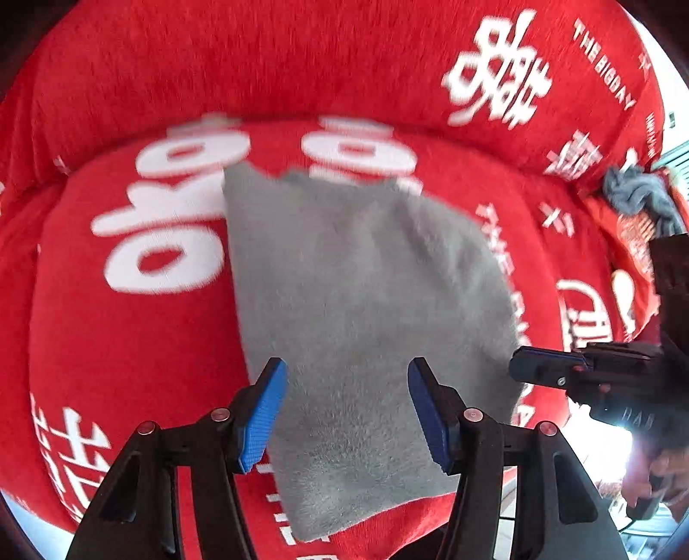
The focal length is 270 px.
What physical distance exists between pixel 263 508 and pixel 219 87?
39.9 centimetres

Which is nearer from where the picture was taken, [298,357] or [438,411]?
[438,411]

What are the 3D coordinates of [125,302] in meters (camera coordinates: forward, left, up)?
(0.175, 0.197, -0.008)

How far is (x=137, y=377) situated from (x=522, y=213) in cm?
57.7

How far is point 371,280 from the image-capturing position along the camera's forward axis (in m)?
0.200

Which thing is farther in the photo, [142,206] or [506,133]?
[506,133]

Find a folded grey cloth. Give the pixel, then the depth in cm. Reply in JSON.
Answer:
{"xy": [366, 301], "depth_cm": 19.4}

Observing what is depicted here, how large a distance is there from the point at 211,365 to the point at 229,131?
27.4 cm

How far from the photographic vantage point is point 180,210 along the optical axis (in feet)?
0.704

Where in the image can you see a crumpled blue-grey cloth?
(637, 194)

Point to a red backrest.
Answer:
(258,64)

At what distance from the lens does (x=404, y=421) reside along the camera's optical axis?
0.167 meters

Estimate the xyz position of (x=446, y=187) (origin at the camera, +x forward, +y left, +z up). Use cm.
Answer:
(32.2, -13.5, 14.4)

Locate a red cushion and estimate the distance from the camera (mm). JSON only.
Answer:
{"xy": [128, 344], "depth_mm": 167}

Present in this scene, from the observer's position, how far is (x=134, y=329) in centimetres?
17.2

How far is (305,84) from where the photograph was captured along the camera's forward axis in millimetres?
214

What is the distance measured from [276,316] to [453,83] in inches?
12.74

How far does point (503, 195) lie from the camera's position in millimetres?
369

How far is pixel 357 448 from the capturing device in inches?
6.19

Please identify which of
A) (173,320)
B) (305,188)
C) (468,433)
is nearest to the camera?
(468,433)

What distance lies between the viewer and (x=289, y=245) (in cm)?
19.2
